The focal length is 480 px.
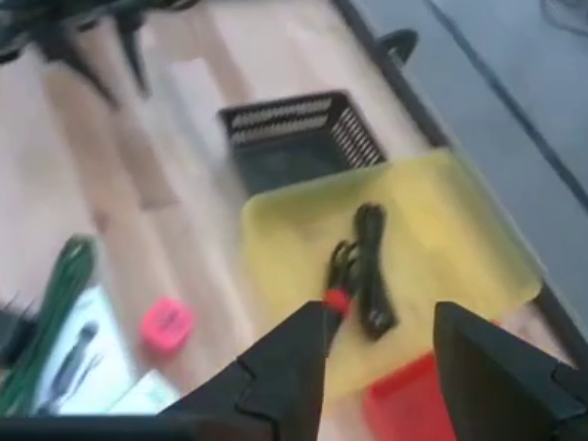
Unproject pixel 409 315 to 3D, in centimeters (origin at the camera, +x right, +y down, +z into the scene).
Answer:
(11.8, 9.7, 48.2)

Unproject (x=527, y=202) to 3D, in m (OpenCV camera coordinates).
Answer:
(0.943, -0.072, 1.872)

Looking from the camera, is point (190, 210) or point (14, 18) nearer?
point (14, 18)

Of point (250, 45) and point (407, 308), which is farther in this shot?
point (250, 45)

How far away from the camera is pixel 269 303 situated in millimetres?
456

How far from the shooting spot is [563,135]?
2.157m

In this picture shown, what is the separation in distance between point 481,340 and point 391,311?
0.387 m

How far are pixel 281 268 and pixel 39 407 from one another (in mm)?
227

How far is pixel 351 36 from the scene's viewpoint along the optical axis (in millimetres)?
688

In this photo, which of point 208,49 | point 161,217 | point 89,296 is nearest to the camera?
point 89,296

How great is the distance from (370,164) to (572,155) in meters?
1.978

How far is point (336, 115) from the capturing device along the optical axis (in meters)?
0.559

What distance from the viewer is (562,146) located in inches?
83.25

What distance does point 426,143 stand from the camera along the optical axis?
615 mm

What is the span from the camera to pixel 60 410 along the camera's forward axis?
1.182 feet

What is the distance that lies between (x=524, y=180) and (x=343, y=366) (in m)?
1.781

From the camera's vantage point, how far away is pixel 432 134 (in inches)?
24.01
